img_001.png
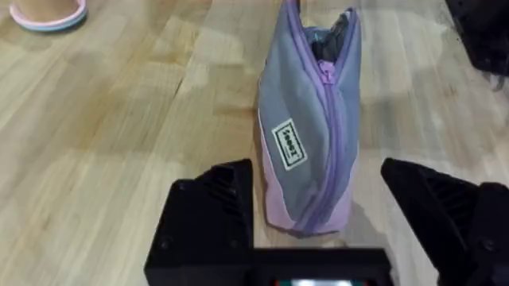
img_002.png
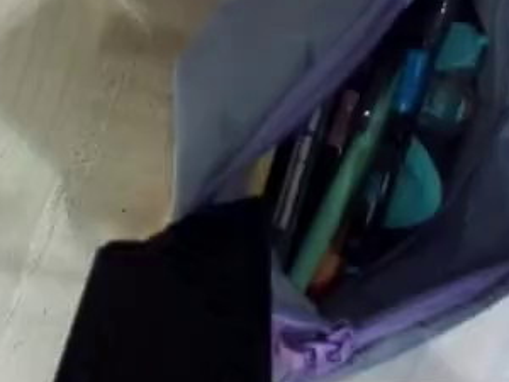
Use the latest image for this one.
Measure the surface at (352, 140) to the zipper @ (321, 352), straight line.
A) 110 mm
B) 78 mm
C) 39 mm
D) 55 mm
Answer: B
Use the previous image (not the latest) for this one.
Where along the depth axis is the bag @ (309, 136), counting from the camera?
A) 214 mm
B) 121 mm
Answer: A
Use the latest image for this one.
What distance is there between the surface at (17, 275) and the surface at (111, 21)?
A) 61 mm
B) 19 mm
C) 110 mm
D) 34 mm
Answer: C
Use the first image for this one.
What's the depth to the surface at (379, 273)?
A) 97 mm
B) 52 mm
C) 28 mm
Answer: A
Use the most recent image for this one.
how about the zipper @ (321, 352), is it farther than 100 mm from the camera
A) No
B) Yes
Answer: B
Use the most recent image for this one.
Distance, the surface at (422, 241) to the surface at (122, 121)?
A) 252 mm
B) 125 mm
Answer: B
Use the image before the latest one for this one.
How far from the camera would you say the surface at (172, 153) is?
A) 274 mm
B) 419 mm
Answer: A
